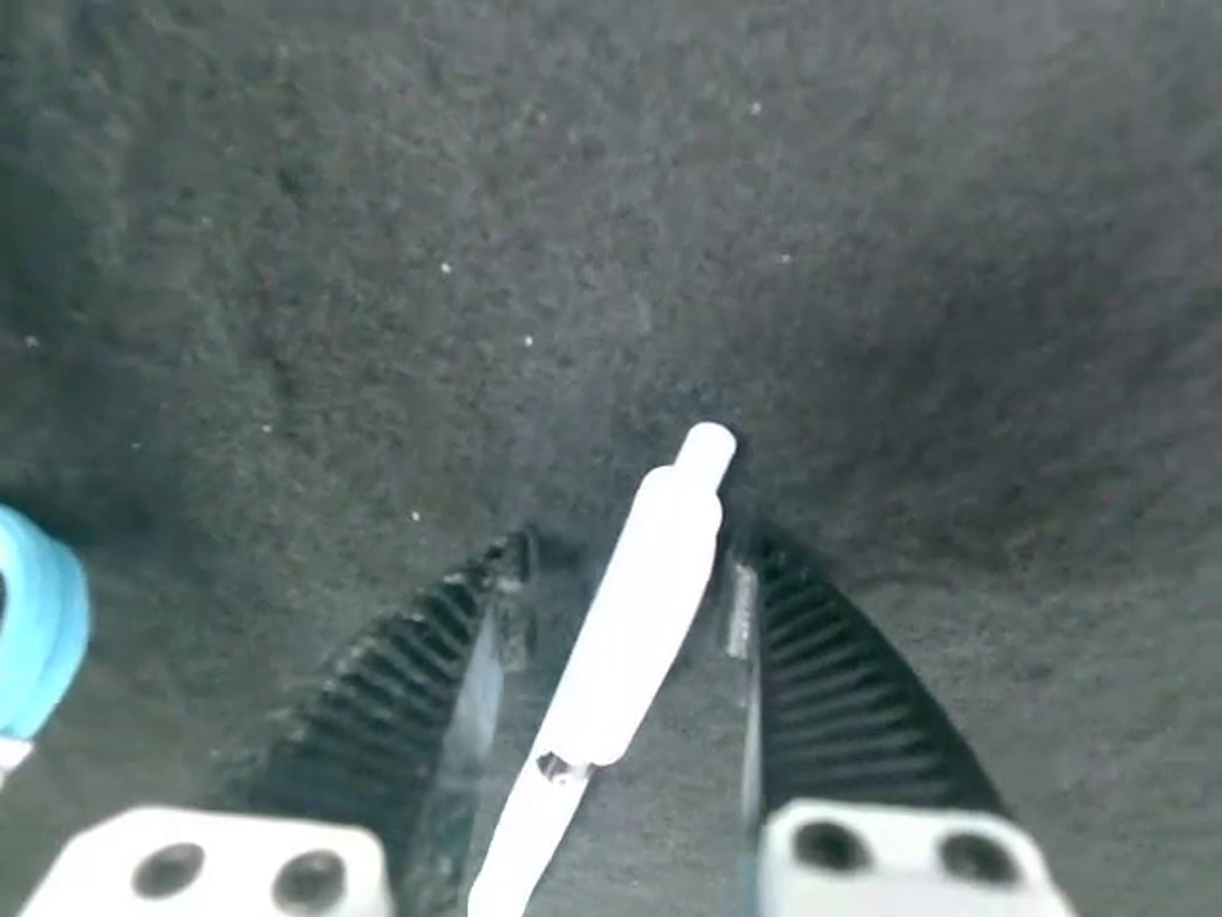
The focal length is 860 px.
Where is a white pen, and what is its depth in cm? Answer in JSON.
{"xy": [659, 554], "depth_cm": 11.7}
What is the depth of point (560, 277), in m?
0.10
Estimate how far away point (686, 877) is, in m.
0.17
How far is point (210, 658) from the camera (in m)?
0.14
